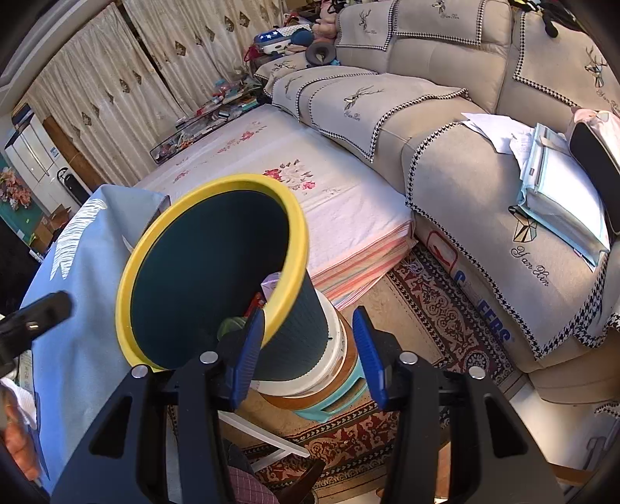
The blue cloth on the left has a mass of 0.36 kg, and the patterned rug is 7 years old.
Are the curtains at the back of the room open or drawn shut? Drawn shut
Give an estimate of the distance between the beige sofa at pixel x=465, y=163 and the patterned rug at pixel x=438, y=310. The distance from the beige sofa at pixel x=465, y=163 to the patterned rug at pixel x=438, y=310 is 0.508 m.
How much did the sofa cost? Can't tell from the photo
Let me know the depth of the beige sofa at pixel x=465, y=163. From the viewpoint of this photo, the beige sofa at pixel x=465, y=163 is 0.453 m away.
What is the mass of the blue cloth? The blue cloth has a mass of 0.36 kg.
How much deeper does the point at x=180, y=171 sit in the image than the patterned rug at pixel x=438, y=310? The distance from the camera to the point at x=180, y=171 exceeds that to the patterned rug at pixel x=438, y=310 by 0.880 m.
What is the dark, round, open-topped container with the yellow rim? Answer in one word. Bin
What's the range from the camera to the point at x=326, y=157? Along the camera's viewing axis, the point at x=326, y=157 is 1.073 m out.
